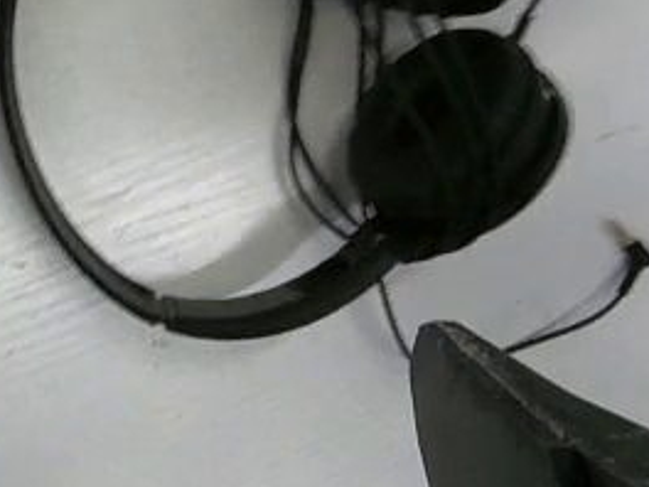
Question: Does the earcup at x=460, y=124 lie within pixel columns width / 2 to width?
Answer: yes

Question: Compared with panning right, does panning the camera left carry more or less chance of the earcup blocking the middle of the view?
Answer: less

